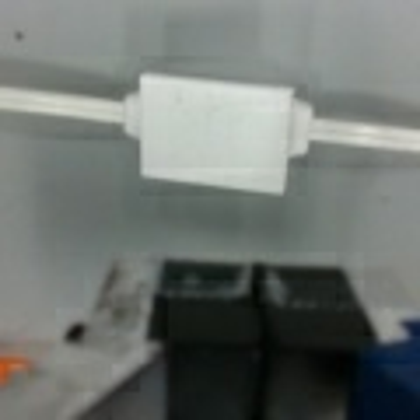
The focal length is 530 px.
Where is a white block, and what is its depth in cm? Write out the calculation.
Location: (222, 134)
Edge pixels: (140, 126), (290, 141)
Apparent size = √((290 - 140)² + (141 - 126)²) = 151 px
Physical size ≈ 4.4 cm
Distance = focal length × physical size / apparent size = 530 × 4.4 / 151 = 15.4 cm
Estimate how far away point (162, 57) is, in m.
0.17
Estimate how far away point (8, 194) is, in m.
0.19
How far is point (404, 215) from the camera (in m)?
0.19
